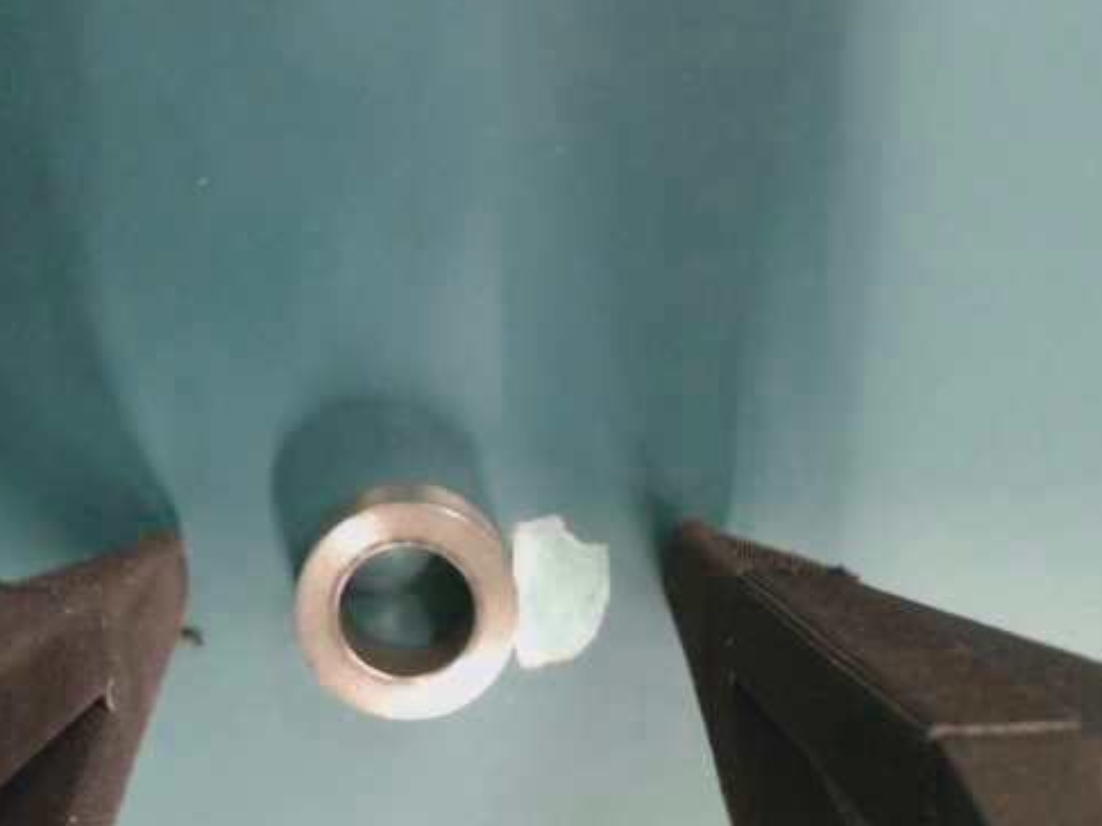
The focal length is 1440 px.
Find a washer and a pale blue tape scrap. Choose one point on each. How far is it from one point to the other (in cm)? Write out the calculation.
Washer: at (404, 602), depth ≈ 16.9 cm
Pale blue tape scrap: at (561, 593), depth ≈ 17.0 cm
Offset across the image ≈ 1.8 cm
Depth offset = 17.0 - 16.9 = 0.1 cm
Distance = √(offset across the image² + depth offset²) = √(1.8² + 0.1²) = 1.8 cm
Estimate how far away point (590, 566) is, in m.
0.169
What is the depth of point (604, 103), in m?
0.158
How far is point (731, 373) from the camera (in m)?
0.164
